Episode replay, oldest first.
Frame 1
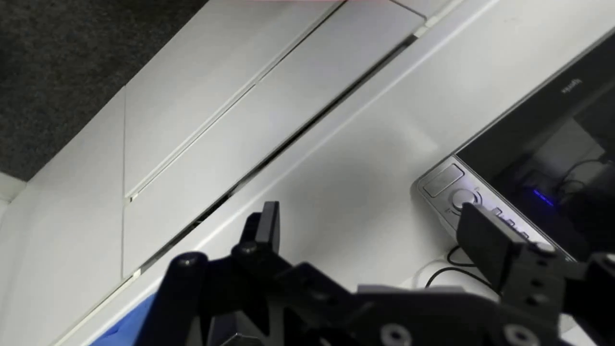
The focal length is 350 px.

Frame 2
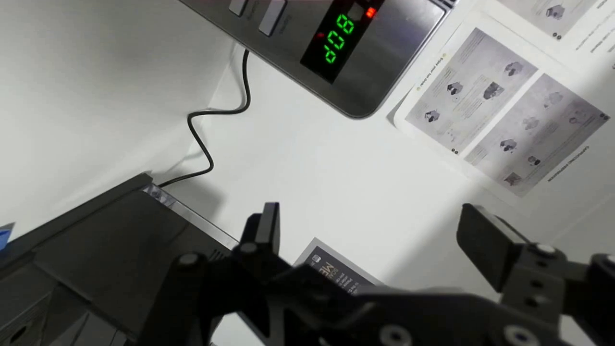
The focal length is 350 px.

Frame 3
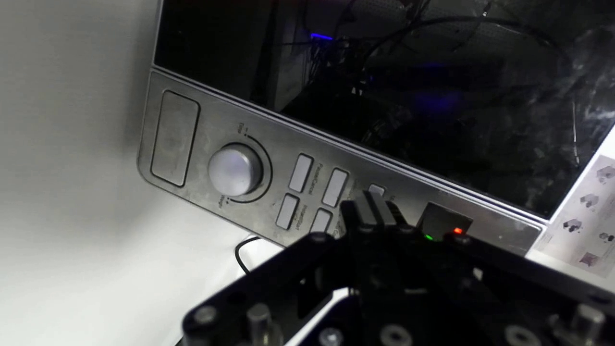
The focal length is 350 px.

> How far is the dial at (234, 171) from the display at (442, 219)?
approx. 0.12 m
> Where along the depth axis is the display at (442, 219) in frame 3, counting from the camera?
approx. 0.19 m
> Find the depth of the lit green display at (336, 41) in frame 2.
approx. 0.20 m
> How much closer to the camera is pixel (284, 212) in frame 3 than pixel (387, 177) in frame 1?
0.32 m
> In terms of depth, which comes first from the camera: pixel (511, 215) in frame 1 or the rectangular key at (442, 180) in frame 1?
pixel (511, 215) in frame 1
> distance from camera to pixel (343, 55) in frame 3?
approx. 0.18 m
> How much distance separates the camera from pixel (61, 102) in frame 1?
approx. 1.12 m
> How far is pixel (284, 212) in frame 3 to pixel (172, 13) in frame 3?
approx. 0.13 m
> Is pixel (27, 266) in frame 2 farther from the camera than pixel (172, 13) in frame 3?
yes
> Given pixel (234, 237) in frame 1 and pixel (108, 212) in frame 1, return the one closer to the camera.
pixel (234, 237) in frame 1
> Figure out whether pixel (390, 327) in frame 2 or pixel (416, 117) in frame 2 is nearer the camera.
pixel (390, 327) in frame 2
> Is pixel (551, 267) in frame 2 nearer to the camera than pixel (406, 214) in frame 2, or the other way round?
pixel (551, 267) in frame 2
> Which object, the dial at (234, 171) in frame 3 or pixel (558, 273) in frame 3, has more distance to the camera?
the dial at (234, 171) in frame 3
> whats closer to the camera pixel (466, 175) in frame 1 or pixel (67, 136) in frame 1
pixel (466, 175) in frame 1
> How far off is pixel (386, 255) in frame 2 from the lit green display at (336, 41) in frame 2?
approx. 0.62 m
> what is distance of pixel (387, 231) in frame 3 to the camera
approx. 0.13 m
